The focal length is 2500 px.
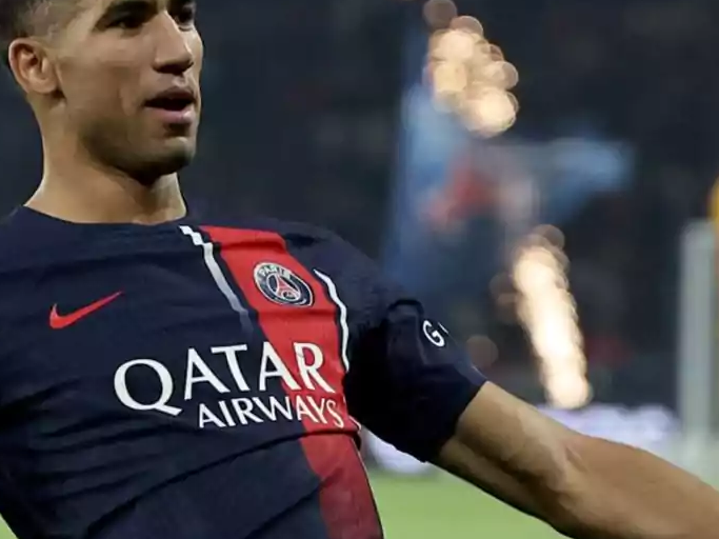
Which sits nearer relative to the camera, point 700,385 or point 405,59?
point 700,385

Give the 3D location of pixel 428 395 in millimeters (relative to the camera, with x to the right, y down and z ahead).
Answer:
(84, 152, 3022)

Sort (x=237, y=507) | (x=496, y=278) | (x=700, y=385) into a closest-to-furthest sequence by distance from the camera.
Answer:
(x=237, y=507), (x=700, y=385), (x=496, y=278)

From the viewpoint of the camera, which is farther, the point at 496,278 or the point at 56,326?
the point at 496,278

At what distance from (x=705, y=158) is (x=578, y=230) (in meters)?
1.90

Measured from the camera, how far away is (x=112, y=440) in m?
2.74

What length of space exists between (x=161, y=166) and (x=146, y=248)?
97 millimetres

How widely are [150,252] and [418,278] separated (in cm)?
2046

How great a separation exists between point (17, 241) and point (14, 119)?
25135 millimetres

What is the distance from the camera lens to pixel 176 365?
280 centimetres

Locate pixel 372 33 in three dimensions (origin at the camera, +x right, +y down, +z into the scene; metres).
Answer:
(0.14, -2.68, 28.42)

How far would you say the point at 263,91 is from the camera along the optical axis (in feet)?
92.2

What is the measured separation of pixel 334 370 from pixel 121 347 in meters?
0.26

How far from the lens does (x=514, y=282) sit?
24.8 meters

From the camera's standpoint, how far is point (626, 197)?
1046 inches

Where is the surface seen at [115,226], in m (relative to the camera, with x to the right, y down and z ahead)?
(-0.29, -0.05, 2.94)

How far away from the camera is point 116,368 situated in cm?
279

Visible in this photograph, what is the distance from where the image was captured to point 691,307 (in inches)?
751

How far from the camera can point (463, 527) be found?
41.7ft

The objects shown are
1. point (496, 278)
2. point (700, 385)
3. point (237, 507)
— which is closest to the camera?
point (237, 507)

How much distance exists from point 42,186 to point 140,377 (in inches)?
13.2

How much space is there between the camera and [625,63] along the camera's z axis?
27789 mm

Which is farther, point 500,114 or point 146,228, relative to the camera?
point 500,114
